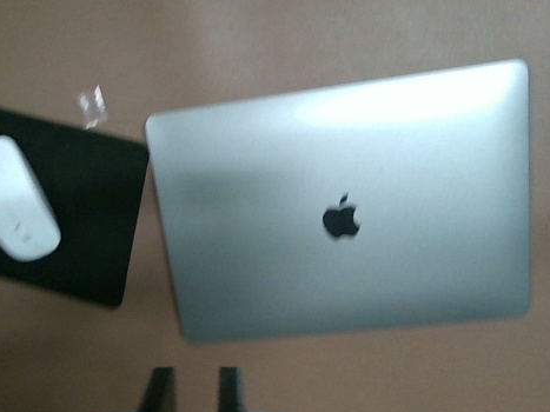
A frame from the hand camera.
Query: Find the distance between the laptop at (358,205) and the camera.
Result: 381 millimeters
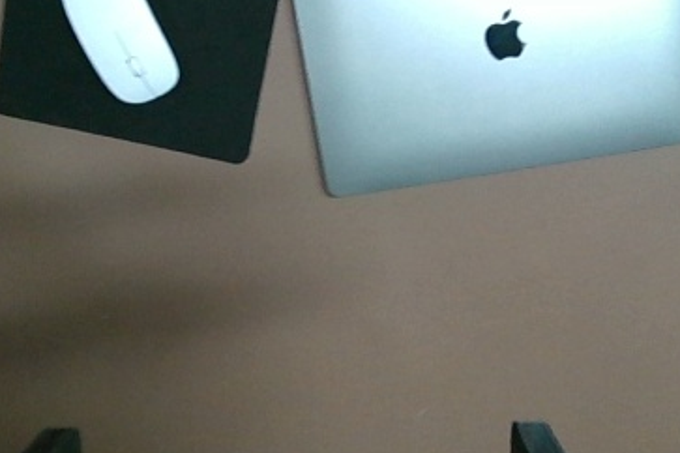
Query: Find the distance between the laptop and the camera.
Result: 550 millimeters
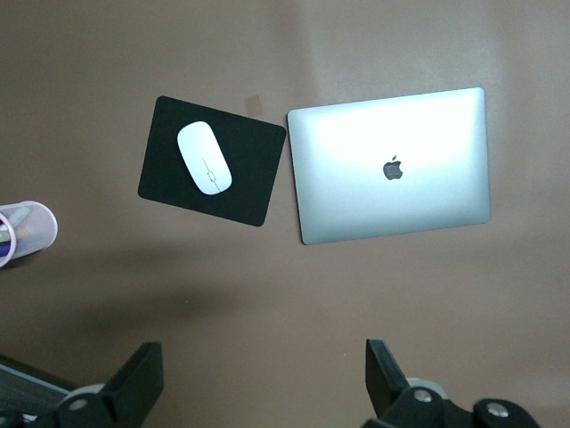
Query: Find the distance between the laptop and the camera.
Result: 536 millimeters
